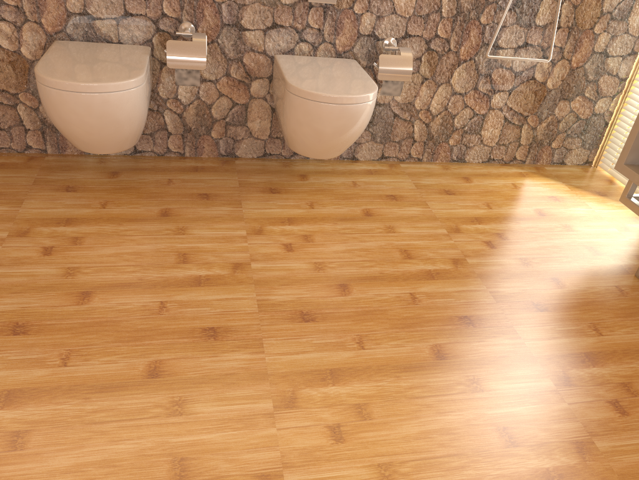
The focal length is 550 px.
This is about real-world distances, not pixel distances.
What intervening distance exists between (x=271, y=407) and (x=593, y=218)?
1869 mm

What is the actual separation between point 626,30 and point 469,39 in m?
0.80

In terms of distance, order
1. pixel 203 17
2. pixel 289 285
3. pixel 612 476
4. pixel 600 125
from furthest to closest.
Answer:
pixel 600 125, pixel 203 17, pixel 289 285, pixel 612 476

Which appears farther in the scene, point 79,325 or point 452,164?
point 452,164

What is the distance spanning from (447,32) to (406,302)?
1330mm

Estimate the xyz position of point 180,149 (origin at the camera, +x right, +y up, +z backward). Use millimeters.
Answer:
(-642, 417, -2560)

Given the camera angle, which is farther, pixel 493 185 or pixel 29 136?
pixel 493 185

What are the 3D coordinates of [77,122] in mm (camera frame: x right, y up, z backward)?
(-849, 410, -1939)

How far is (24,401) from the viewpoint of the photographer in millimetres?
1371

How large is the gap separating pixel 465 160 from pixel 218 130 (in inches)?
50.4

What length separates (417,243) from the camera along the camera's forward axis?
2204 millimetres

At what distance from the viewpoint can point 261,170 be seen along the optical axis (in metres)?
2.58

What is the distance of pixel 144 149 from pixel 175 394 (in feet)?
4.66

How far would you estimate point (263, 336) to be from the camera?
166 centimetres

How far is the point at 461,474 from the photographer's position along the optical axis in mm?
1340

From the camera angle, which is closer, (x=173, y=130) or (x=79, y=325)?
(x=79, y=325)

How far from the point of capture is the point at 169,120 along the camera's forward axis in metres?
2.48

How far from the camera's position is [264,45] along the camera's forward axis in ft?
7.79

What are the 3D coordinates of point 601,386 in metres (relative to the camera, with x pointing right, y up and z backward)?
(0.84, -0.44, -1.65)

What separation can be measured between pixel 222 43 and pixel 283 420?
1.62 m

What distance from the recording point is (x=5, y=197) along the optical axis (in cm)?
214

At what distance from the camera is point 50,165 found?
94.4 inches

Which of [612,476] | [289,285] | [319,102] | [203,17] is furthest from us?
[203,17]
